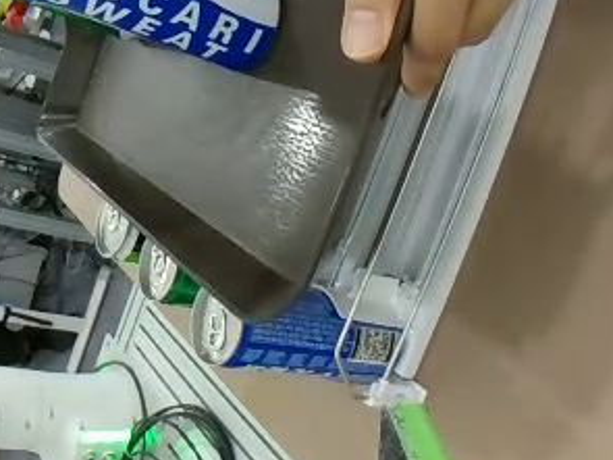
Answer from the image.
the spot at (441, 5) z-depth (centimetres) = 27
distance the spot at (516, 433) to the spot at (508, 130) (centimetres) = 18
range the spot at (28, 177) to the spot at (169, 377) (centimetres) = 222
